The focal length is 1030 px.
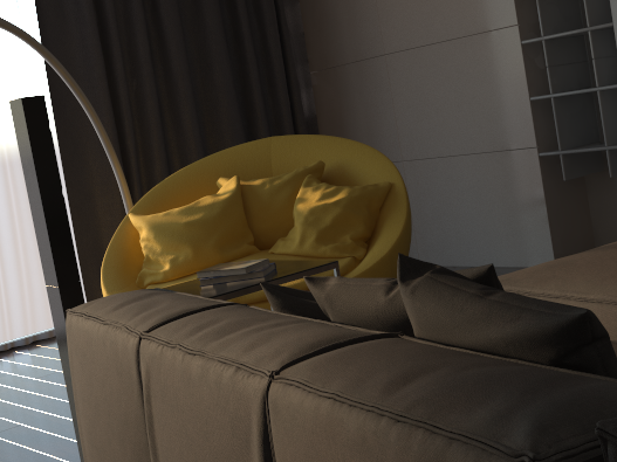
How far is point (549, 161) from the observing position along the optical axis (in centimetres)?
577

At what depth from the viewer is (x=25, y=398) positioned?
5.02 m

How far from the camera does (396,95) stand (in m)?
6.57

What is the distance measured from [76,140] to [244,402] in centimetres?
472

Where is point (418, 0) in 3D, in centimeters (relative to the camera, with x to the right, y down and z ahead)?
(67, -141, 623)

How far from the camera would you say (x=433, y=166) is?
6423mm

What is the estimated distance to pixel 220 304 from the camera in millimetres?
2453

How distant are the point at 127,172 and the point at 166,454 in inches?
176

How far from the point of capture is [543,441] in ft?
3.77

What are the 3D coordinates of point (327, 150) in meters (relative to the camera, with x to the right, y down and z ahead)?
(0.10, -0.42, 5.35)

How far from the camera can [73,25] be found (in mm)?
6310

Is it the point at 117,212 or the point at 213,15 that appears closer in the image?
the point at 117,212

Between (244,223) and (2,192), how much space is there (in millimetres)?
1967

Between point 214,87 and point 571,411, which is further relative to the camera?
point 214,87

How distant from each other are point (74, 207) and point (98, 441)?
145 inches

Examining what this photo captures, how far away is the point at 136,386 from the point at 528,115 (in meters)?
3.82

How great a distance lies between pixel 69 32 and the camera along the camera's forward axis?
20.7 feet

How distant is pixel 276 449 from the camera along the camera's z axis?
1.73m

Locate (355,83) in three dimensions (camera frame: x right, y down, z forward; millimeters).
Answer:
(319, -1003, 6980)

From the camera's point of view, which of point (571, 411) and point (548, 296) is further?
point (548, 296)

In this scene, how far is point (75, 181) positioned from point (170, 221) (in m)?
1.43

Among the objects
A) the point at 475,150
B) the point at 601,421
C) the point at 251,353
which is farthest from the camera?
the point at 475,150

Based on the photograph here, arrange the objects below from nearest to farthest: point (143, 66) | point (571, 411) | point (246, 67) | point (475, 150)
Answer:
point (571, 411) < point (475, 150) < point (143, 66) < point (246, 67)
